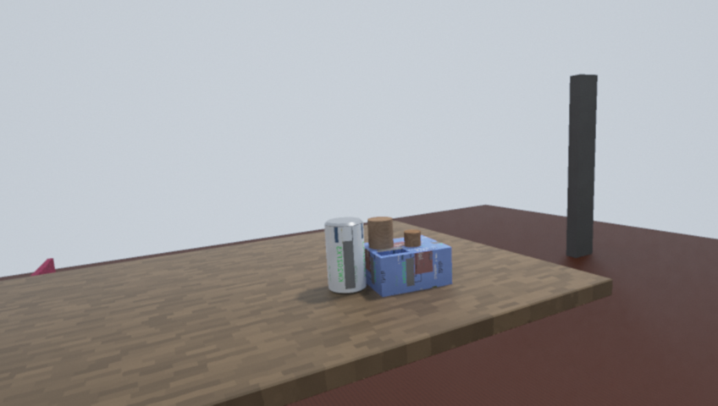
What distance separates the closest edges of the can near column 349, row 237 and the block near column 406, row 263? ~5 millimetres
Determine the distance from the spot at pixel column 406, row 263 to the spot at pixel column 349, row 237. ~105 millimetres
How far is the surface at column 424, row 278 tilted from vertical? ~0°
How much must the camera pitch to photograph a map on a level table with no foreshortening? ~82°
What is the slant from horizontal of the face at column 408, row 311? ~0°
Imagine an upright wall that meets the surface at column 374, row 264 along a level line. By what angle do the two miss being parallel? ~0°
